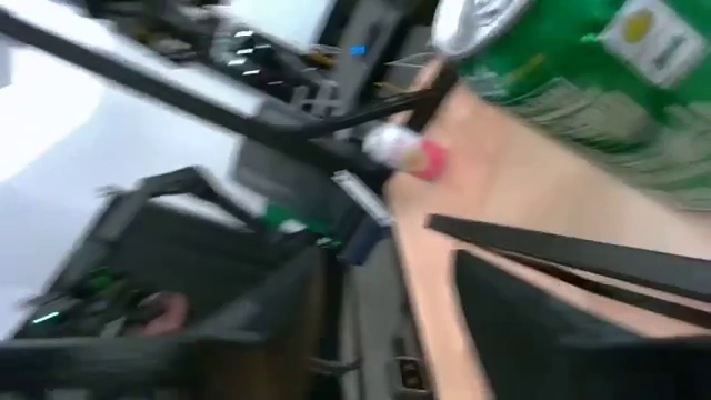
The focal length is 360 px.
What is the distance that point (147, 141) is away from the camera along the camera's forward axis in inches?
95.20

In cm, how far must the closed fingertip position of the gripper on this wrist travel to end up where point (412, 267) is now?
50.0

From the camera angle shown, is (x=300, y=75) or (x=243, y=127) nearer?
(x=243, y=127)

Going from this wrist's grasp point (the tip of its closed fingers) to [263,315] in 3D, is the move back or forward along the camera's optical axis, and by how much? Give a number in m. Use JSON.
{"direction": "back", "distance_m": 0.044}

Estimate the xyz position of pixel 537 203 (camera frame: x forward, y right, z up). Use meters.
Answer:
(0.405, 0.196, -0.004)

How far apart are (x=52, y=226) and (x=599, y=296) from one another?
2.838m

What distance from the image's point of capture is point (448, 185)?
58.4 cm

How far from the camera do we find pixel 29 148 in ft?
7.102

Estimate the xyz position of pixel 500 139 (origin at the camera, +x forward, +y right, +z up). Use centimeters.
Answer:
(50.6, 19.4, 8.5)

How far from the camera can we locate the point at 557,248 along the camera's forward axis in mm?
157

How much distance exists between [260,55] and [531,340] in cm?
355.5

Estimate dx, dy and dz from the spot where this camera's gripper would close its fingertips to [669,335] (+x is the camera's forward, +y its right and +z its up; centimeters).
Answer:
(15.3, 21.5, -8.1)

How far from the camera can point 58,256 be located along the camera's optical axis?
2201 millimetres

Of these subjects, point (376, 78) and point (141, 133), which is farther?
point (141, 133)

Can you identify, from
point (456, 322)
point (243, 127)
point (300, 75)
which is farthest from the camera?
point (300, 75)

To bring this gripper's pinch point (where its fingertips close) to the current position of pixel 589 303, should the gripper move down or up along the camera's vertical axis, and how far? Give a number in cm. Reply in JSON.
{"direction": "down", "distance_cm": 7.2}

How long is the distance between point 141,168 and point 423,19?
239.5 centimetres

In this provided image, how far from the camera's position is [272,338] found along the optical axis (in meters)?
0.065

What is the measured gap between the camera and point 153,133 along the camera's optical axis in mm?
2434

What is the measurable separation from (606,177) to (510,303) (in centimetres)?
33.3

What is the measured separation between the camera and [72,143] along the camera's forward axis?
225.1 centimetres

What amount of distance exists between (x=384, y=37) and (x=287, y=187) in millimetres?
1108

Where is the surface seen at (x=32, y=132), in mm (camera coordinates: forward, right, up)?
(2173, -2014, 409)

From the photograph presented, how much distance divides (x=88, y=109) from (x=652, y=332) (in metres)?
2.899

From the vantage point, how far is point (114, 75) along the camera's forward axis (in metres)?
0.596

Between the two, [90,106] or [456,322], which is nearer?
[456,322]

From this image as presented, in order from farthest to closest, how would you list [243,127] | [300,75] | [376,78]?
[300,75] > [376,78] > [243,127]
